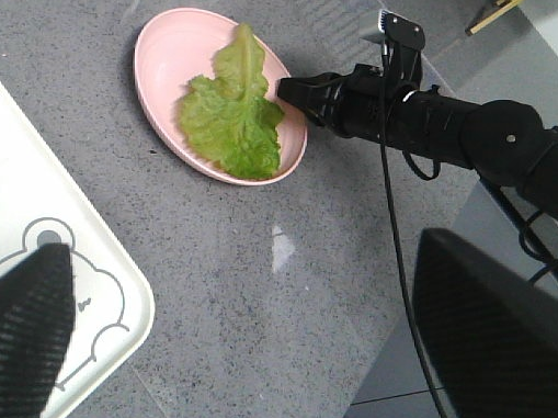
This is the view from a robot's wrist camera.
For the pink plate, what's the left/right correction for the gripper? 5.6 cm to the left
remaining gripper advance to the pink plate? around 44.0 cm
